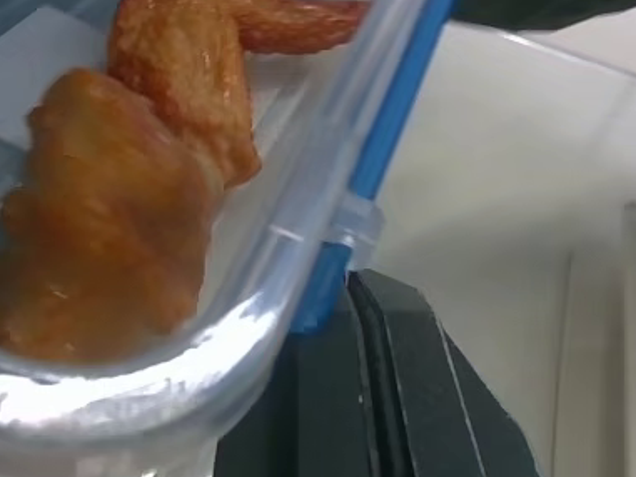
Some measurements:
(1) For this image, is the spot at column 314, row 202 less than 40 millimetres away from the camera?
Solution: Nope.
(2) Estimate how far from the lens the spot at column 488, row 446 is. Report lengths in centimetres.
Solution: 6.1 centimetres.
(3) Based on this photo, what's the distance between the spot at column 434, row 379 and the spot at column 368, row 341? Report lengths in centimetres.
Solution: 0.9 centimetres.
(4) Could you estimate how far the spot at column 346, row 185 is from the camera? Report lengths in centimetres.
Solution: 8.3 centimetres.
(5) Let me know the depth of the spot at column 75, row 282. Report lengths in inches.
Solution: 4.5 inches.
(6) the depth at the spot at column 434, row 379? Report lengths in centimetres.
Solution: 6.6 centimetres.
